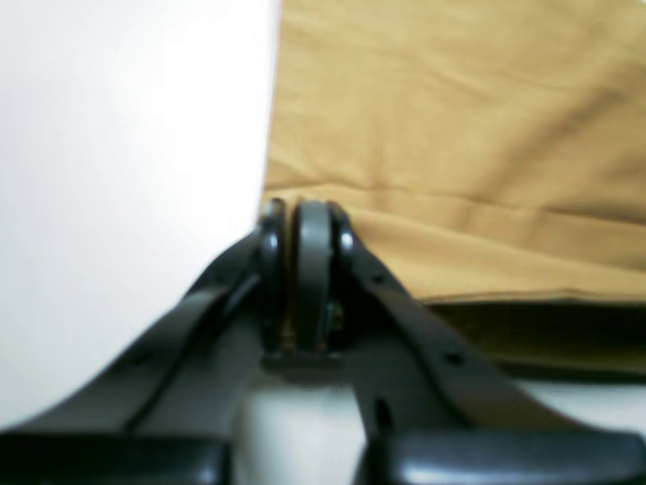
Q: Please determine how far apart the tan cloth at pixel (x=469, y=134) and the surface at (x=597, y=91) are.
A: Roughly 9.3cm in a straight line.
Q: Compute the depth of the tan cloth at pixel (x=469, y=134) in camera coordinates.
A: 21.8cm, roughly.
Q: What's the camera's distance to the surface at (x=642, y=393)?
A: It's 19.9cm away.
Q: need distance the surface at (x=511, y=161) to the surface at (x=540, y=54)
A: I'd say 7.6cm.
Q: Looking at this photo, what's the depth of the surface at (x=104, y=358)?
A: Close to 16.1cm.
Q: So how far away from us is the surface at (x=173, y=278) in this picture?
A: Its depth is about 17.4cm.
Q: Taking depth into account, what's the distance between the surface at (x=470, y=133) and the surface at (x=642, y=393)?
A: Somewhere around 16.6cm.
